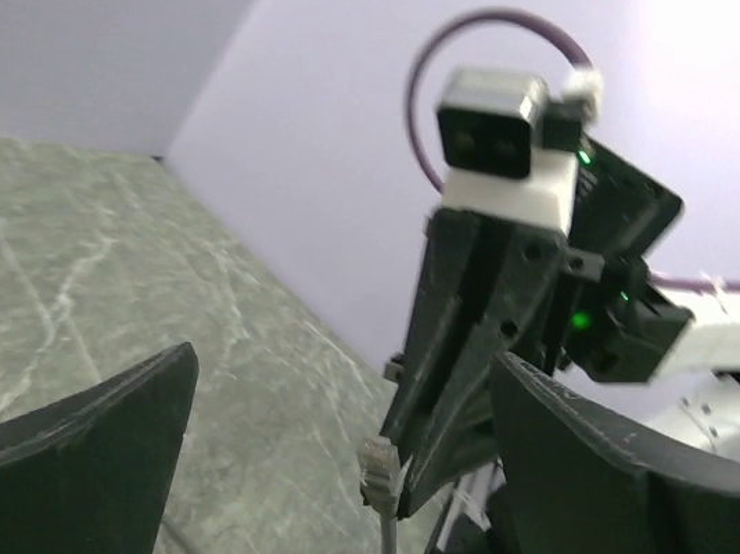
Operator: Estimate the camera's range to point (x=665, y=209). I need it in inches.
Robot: ~11.6 inches.
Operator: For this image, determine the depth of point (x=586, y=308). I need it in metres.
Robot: ~0.332 metres.
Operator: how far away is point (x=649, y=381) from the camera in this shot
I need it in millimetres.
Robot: ~348 millimetres.
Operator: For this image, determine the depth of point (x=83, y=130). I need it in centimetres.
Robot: ~77.4 centimetres.
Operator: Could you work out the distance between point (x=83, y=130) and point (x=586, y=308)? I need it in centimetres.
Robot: ~73.6 centimetres.
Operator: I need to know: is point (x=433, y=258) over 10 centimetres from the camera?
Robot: Yes.
